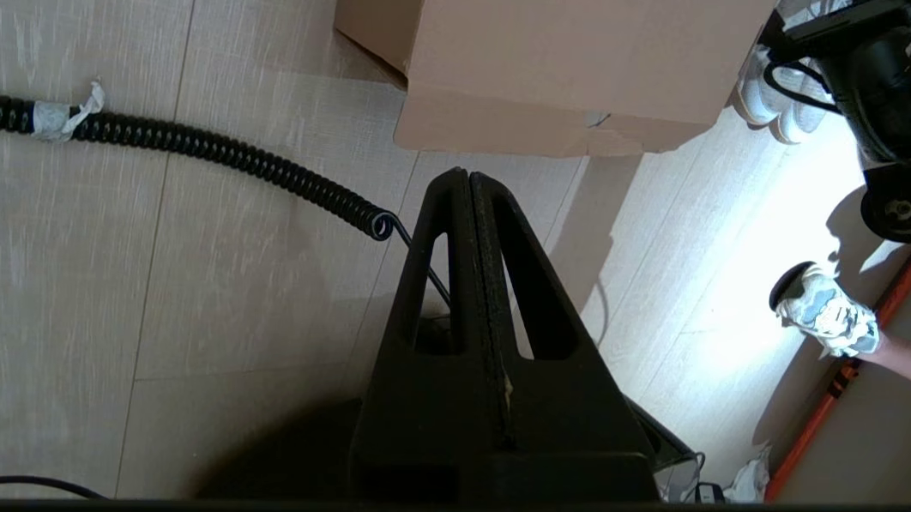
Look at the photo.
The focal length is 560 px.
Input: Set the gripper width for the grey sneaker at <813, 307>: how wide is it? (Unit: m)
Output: roughly 0.093 metres
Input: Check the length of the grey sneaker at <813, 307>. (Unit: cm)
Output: roughly 20.0 centimetres
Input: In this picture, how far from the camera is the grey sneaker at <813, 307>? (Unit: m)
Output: roughly 0.958 metres
